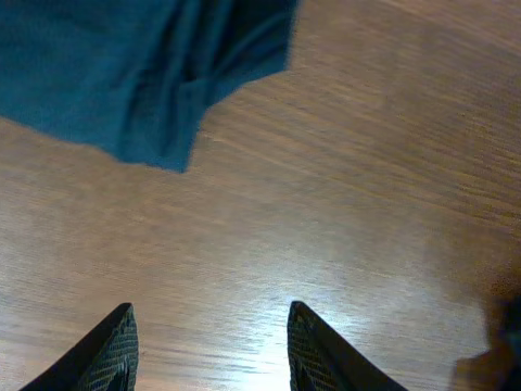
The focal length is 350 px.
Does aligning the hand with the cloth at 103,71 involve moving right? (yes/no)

no

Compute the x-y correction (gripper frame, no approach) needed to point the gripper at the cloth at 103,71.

4.7 centimeters to the left, 5.4 centimeters up

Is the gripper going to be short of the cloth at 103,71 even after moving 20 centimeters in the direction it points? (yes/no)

no

